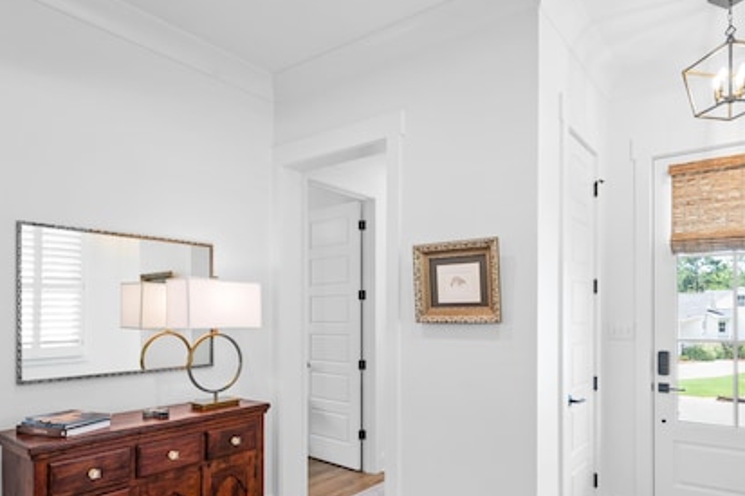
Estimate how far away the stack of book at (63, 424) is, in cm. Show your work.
Opposite edges: (16, 431), (111, 417)
Physical size ≈ 39.6 cm
Size in pixels = √((111 − 16)² + (431 − 417)²) = 96 px
Focal length ≈ 530 px
Distance from the camera = focal length × physical size / size in pixels = 530 × 39.6 / 96 = 218.6 cm
